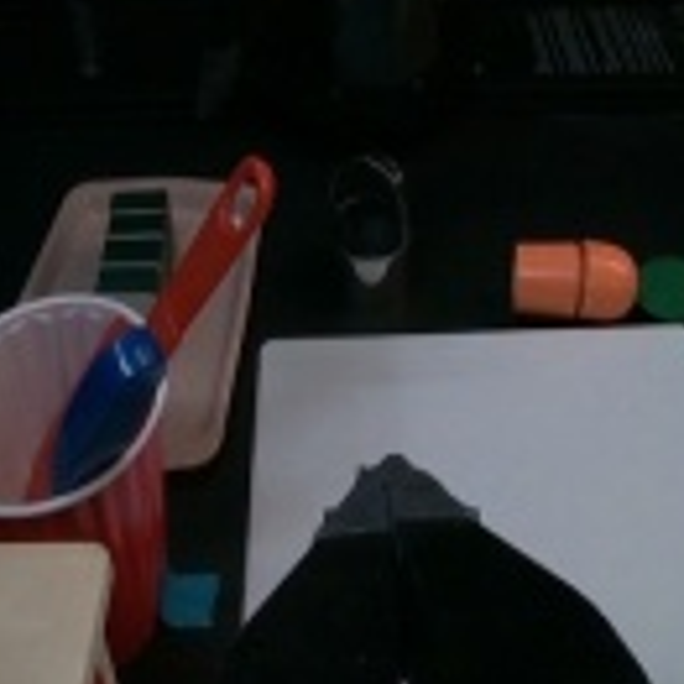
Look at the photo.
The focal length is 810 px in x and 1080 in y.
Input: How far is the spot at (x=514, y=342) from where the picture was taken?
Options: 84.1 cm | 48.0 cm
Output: 48.0 cm
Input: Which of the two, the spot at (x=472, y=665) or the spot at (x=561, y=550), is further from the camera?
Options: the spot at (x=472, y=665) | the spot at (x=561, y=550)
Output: the spot at (x=561, y=550)
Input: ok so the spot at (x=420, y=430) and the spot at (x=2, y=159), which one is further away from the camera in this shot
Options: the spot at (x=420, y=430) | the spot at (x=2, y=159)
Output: the spot at (x=2, y=159)
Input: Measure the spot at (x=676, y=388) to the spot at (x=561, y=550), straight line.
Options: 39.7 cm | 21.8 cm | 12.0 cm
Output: 12.0 cm
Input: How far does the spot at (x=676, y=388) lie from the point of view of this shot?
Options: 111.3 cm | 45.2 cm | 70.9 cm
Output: 45.2 cm
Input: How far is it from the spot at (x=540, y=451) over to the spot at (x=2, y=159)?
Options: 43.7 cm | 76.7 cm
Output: 43.7 cm
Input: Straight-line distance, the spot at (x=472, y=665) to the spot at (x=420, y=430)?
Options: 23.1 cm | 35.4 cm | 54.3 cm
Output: 35.4 cm
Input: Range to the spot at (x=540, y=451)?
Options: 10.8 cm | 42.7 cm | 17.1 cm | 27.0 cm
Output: 42.7 cm
